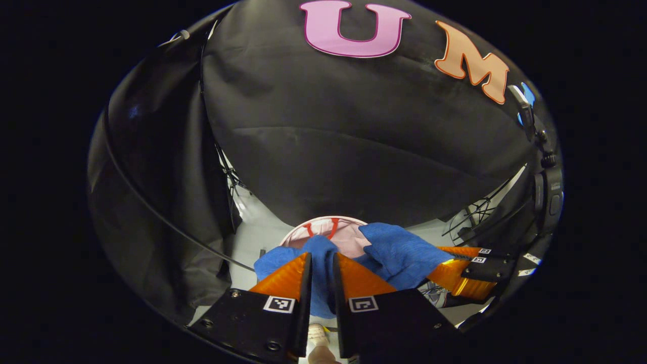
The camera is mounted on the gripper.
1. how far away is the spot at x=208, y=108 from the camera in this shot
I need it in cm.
Maybe 42.9 centimetres.
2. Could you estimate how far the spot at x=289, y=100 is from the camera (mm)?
Roughly 409 millimetres from the viewpoint.
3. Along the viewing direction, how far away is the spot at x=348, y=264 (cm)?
It's roughly 12.4 centimetres from the lens.
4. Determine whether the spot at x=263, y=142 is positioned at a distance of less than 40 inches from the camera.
Yes
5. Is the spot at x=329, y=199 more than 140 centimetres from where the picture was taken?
No
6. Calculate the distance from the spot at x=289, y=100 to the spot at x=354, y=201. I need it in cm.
Close to 50.0 centimetres.
